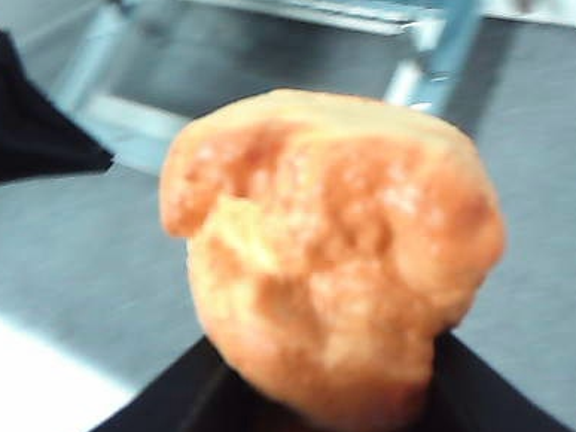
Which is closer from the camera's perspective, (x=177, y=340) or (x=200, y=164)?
(x=200, y=164)

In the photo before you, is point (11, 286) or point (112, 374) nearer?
point (112, 374)

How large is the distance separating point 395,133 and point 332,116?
1.0 centimetres

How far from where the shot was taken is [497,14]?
0.381m

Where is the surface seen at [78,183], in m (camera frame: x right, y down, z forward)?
(-0.161, -0.025, 0.527)

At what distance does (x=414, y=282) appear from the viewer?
0.086m

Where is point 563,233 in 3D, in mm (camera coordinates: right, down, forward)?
(146, 9, 351)

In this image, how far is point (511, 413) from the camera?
8.3cm

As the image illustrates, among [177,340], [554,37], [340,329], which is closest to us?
[340,329]

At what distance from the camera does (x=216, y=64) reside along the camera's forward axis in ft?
1.662

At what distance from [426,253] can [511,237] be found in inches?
11.72

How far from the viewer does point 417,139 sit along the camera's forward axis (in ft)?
0.298

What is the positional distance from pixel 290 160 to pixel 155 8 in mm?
510

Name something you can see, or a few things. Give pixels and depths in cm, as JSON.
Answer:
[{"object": "bread", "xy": [331, 255], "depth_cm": 8.6}]

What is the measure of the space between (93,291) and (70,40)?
23.8 centimetres

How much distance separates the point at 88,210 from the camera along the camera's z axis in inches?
20.17

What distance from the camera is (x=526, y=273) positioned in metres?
0.354

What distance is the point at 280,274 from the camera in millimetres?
85
